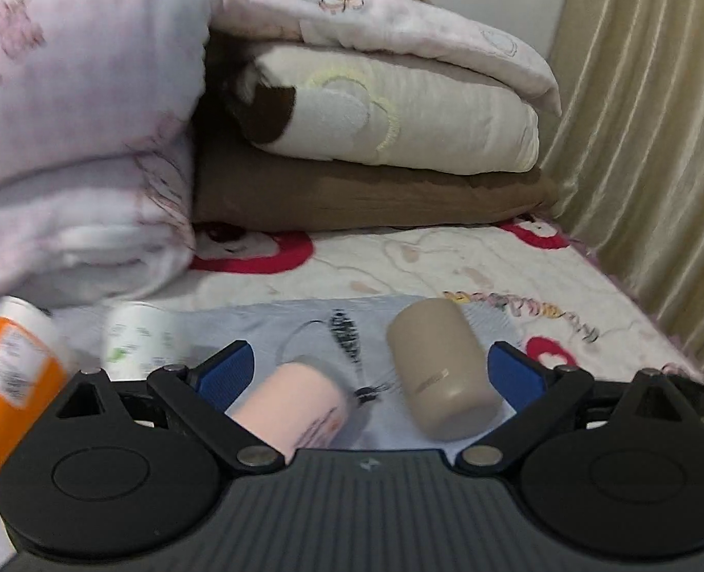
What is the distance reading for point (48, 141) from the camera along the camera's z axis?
0.788 ft

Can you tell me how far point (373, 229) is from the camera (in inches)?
23.01

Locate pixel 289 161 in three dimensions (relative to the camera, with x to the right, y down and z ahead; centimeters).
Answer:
(-8.3, -16.2, 48.0)

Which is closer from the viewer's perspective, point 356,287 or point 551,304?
point 356,287

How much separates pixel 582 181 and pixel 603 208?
0.120m

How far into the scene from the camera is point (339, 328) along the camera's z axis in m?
0.386

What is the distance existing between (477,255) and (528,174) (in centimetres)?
21.4

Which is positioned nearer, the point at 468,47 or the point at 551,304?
the point at 468,47

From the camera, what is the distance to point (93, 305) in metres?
0.337

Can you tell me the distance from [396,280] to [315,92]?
0.848 feet

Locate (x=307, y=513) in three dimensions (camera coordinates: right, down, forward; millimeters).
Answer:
(-7, 35, 51)

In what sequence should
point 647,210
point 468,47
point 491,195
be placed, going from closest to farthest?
1. point 468,47
2. point 491,195
3. point 647,210

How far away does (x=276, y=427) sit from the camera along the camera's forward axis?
8.81 inches

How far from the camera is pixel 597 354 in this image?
463 millimetres

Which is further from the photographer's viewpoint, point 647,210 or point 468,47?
point 647,210

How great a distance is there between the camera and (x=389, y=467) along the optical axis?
0.200 feet

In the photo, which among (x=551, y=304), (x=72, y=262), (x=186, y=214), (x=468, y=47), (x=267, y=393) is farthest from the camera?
(x=551, y=304)

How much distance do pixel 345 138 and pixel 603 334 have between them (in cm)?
48.0

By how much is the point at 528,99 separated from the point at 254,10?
501 millimetres

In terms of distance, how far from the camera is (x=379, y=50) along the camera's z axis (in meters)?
0.451

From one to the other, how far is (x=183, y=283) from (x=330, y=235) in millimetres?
233

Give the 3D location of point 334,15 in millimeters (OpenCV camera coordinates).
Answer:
(-25, -325, 379)

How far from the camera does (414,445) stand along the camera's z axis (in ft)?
0.965
